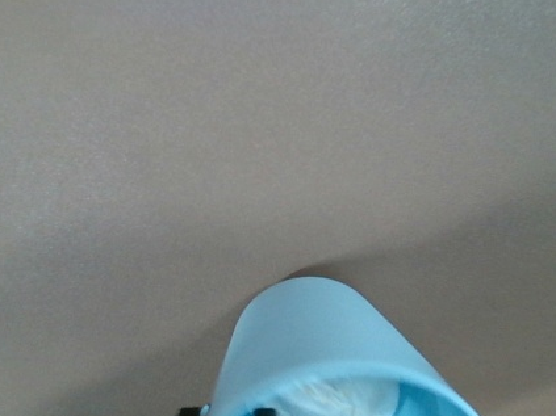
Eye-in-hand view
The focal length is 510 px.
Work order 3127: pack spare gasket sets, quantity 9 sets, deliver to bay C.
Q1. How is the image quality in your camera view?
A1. The picture is rather soft and grainy, with dim, uneven lighting.

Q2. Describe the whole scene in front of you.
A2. A light blue, cup-like object lies at the bottom of the view with its open end facing the camera, and something whitish is visible inside it. Small dark tips show at the bottom edge beside it. The rest of the view is a plain grey-brown surface with soft shadows.

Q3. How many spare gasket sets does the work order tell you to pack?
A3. The work order calls for 9 sets.

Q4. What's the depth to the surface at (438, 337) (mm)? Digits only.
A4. 198

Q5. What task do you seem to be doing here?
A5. Handling a light blue cup

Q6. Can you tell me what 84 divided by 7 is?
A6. 84 divided by 7 is 12.

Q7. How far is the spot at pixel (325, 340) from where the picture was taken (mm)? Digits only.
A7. 134

